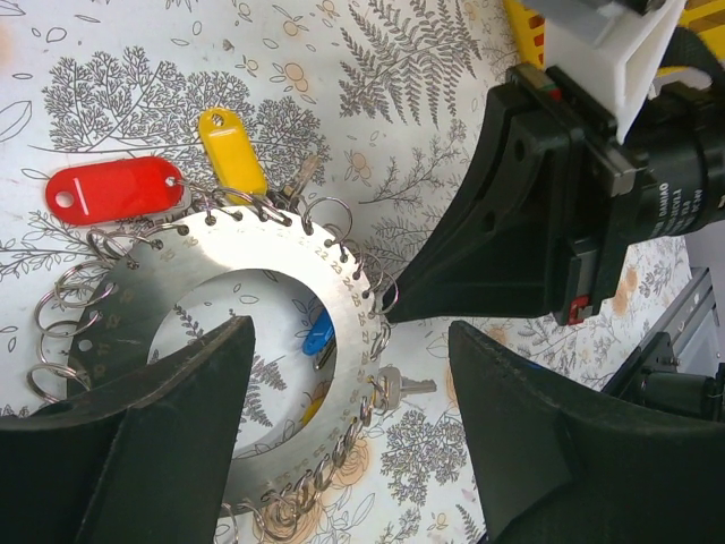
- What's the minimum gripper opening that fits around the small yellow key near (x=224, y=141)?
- It's about 2 cm across.
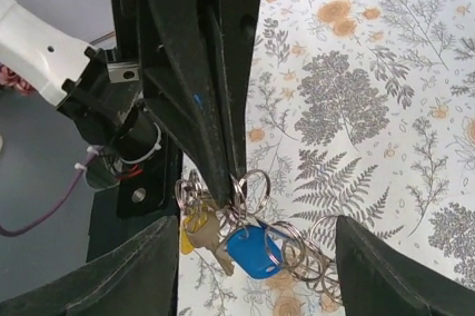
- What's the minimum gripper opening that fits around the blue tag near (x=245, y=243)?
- It's about 3 cm across.
